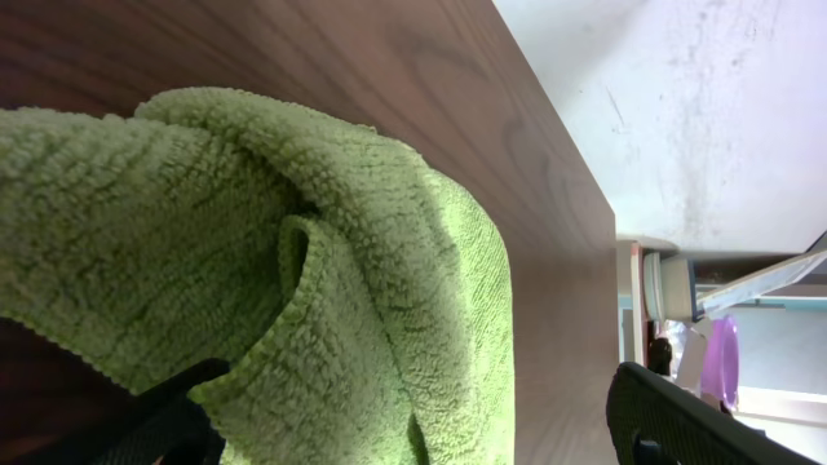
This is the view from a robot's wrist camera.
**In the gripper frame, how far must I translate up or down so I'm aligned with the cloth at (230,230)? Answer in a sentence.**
Jog 1.2 inches up.

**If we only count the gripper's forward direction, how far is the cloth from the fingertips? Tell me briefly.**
Looks like 0.6 inches.

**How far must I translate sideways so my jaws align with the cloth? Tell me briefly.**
Maybe 1.6 inches to the left.

